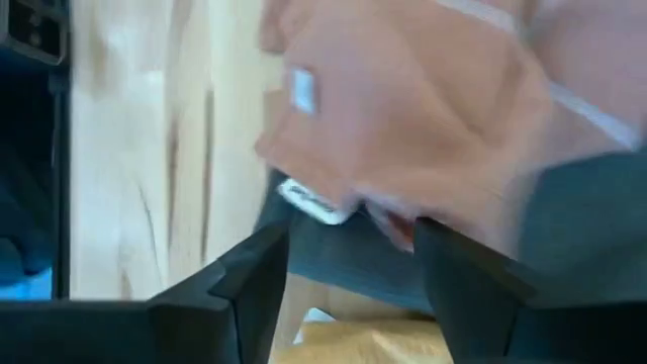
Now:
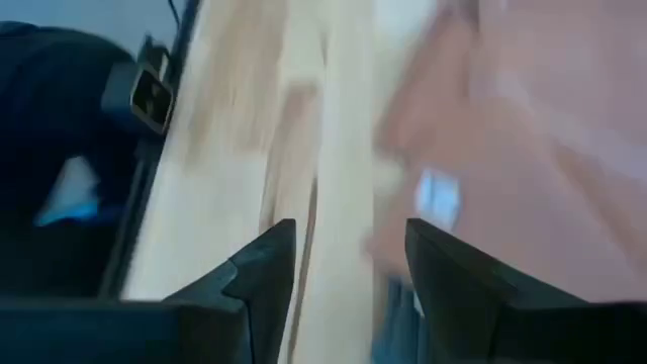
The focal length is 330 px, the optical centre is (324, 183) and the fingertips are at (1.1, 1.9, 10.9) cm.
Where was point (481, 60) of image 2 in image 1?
out of view
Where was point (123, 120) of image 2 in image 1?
[10, 57]
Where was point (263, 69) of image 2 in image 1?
out of view
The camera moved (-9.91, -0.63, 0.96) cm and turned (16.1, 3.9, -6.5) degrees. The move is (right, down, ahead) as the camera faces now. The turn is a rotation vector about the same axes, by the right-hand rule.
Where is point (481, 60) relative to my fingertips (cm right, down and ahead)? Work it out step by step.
Same point in image 1: out of view, so can't triangulate
Estimated depth ≈ 27.9 cm
Right of the camera ≈ 13.5 cm
Down from the camera ≈ -10.5 cm
Offset = (right, down, depth) - fingertips = (13.5, -10.5, 27.9) - (1.1, 1.9, 10.9) = (12.4, -12.4, 17.0) cm
Between the fingers? no
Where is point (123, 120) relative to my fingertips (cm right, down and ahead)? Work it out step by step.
Same point in image 1: (10, 57)
Lens distortion: small
With the camera's turn undone = (10, 57) rotated by (-16.1, -3.9, 6.5) degrees = (4, 116)
Parallax in x = 4 - 123 = -119 px
Pixels from centre = 4 - 324 = -320 px
Depth = (focal length × move right - pixels from centre × move ahead) / parallax = (330 × (-9.91) - (-320) × 0.96) / (-119) = (-3270.3 - (-307.2)) / (-119) = -2963.1 / (-119) = 24.9 cm
Right of the camera = (x - centre x) × depth / focal length = (123 - 324) × 24.9 / 330 = -15.2 cm
Down from the camera = (y - centre y) × depth / focal length = (120 - 183) × 24.9 / 330 = -4.8 cm
Offset = (right, down, depth) - fingertips = (-15.2, -4.8, 24.9) - (1.1, 1.9, 10.9) = (-16.3, -6.7, 14.0) cm
Between the fingers? no
